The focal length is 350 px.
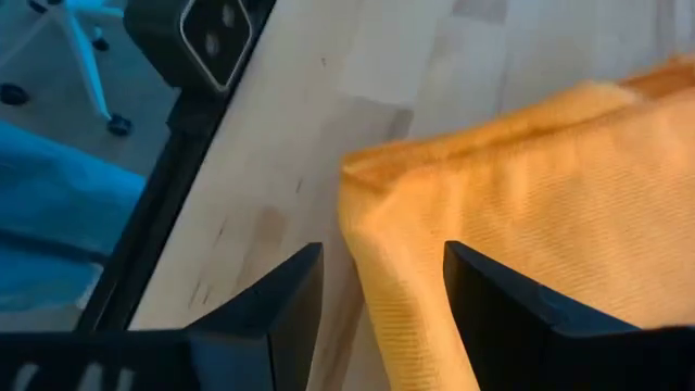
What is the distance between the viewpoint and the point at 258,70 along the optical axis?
19.1 cm

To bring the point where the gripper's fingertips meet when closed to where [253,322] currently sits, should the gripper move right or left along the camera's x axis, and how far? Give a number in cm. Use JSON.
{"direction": "left", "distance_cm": 2.7}

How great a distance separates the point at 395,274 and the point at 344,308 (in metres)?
0.029

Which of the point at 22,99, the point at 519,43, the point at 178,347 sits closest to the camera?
the point at 178,347

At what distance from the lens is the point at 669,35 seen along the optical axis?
0.660 ft

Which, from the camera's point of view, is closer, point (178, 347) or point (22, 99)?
point (178, 347)

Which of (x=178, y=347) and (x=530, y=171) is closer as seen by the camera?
(x=178, y=347)

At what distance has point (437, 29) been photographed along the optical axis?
20.1 centimetres

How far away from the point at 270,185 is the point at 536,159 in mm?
127

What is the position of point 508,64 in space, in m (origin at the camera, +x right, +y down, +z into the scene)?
(0.087, -0.073, 0.193)

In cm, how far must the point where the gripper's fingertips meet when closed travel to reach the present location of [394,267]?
3.4

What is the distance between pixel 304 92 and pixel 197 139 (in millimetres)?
60

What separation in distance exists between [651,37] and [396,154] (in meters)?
0.171

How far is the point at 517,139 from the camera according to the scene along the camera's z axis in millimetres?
170

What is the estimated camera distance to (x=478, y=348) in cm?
8.3

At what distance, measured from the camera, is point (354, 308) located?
0.150 metres

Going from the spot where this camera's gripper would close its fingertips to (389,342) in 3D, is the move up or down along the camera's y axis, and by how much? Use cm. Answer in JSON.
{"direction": "down", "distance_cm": 3.8}

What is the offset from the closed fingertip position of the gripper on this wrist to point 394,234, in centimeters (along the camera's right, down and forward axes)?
(0.8, -0.3, 4.0)

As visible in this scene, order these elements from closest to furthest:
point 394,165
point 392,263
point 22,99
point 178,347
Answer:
1. point 178,347
2. point 392,263
3. point 394,165
4. point 22,99

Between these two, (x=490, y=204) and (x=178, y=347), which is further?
(x=490, y=204)

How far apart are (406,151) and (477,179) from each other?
0.116 feet

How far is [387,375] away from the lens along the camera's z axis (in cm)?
14.2

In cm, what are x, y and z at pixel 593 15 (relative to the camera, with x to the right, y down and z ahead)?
(14.3, -10.7, 20.5)

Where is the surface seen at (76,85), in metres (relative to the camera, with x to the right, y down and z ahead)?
(-0.931, -0.379, 1.178)

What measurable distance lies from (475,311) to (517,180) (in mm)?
98

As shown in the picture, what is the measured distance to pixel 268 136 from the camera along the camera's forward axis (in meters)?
0.178

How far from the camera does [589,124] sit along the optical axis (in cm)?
16.9
